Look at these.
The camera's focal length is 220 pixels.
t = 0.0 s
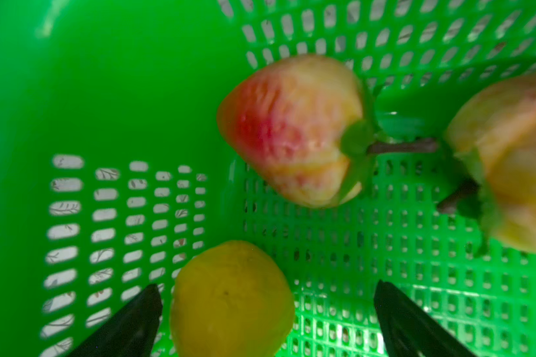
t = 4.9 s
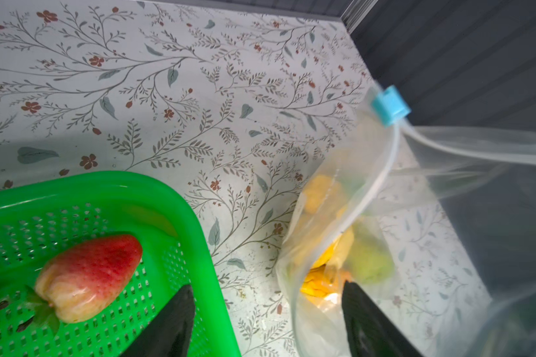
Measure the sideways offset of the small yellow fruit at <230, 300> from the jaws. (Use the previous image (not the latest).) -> Left: 1.4 centimeters.
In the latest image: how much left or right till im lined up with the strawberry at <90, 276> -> Left: 14.1 centimeters.
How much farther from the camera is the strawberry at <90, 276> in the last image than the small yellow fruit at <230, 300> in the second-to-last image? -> 8.9 centimeters.
